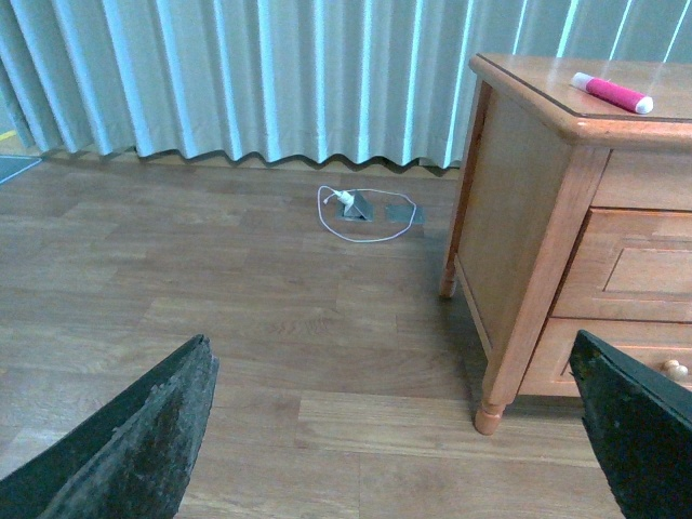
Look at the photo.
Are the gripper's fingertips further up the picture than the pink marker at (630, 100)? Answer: No.
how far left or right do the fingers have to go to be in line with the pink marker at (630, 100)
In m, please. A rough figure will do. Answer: For the pink marker at (630, 100): 0.26m to the right.
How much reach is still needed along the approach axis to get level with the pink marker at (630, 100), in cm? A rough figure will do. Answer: Close to 35cm.
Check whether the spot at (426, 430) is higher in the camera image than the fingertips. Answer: No.
